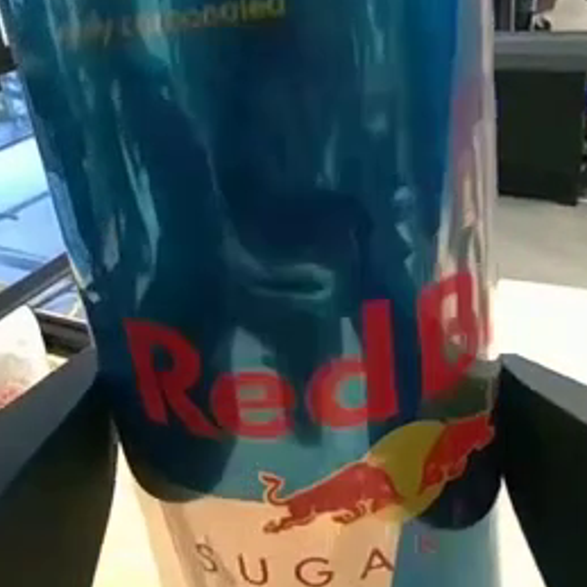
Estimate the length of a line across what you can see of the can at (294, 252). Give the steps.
Real span ~ 4.7 cm
Endpoints: (71, 258), (485, 247)
Span in the image = sqrt((485 - 71)**2 + (258 - 247)**2) = 414 px
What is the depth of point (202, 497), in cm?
8.6
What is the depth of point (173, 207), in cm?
7.4
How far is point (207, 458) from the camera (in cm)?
8.4
